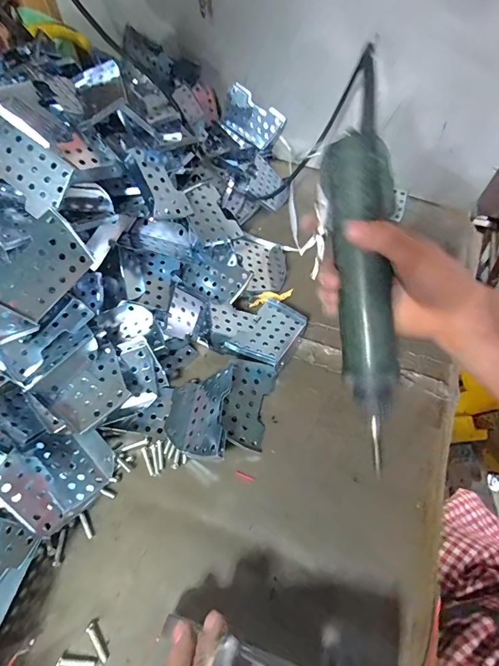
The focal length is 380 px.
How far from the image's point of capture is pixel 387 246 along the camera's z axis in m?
0.259

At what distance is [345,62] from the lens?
39.8 cm

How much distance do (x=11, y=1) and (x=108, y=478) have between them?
23.91 inches

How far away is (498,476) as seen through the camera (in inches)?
43.09

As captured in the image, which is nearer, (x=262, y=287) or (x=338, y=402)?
(x=338, y=402)

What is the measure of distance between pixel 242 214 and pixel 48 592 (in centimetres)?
38.3

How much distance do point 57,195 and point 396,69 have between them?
0.346 metres

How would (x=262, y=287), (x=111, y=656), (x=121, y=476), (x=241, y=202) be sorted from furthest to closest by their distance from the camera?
(x=241, y=202)
(x=262, y=287)
(x=121, y=476)
(x=111, y=656)

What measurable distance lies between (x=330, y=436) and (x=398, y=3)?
15.10 inches

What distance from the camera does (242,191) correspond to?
1.426 feet

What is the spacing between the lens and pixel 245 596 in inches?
9.91

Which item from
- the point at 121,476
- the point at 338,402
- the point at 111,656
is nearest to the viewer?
the point at 111,656

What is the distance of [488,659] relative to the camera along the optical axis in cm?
29.8

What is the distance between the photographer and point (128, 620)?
0.246m

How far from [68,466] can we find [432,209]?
483mm

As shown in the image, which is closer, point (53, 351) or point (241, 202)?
point (53, 351)

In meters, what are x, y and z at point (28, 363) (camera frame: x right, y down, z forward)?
(-0.165, 0.023, 0.284)

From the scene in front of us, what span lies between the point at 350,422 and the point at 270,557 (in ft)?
0.394

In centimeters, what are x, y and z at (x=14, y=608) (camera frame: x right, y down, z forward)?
(-15.3, 17.9, 24.7)

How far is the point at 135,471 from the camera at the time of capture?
0.292 metres

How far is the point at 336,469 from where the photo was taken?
0.298 metres

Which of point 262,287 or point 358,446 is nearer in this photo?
point 358,446

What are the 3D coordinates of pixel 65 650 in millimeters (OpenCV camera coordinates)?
(-114, 197, 236)
